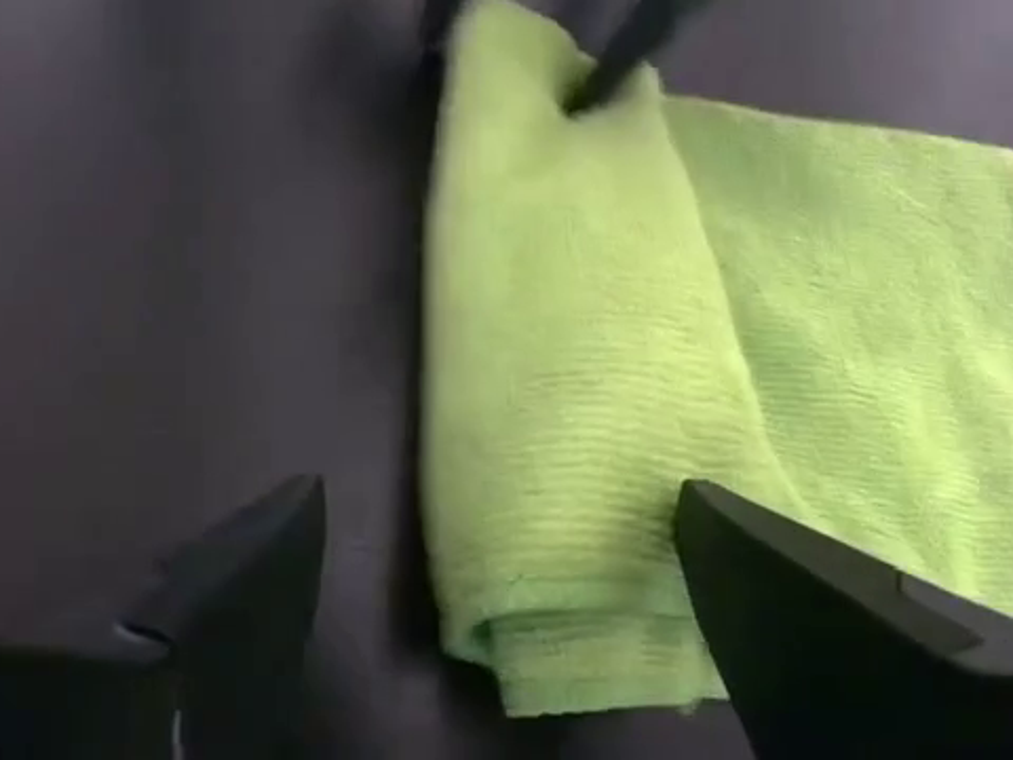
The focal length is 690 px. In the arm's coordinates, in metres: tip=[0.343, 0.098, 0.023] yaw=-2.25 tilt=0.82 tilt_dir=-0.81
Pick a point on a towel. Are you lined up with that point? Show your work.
Towel: pixel (769, 305)
Going straight down, the gripper lands at: (501, 509)
Offset right in the picture ~ 0.073 m
Offset up in the picture ~ 0.059 m
Picture right, in the arm's axes = (cos(yaw), sin(yaw)) = (cos(-2.25), sin(-2.25)) = (-0.628, -0.778)
Picture up, in the arm's axes = (-sin(yaw), cos(yaw)) = (0.778, -0.628)
Move = offset right * picture right + offset up * picture up = 0.073 * (-0.628, -0.778) + 0.059 * (0.778, -0.628) = (0.000, -0.094) m
Target = tip + move = (0.343, 0.098) + (0.000, -0.094) = (0.343, 0.004) m
Distance to move = sqrt(0.000**2 + (-0.094)**2) = 0.094 m
Lined up (within 0.02 m)? 0.094 >= 0.02, so no
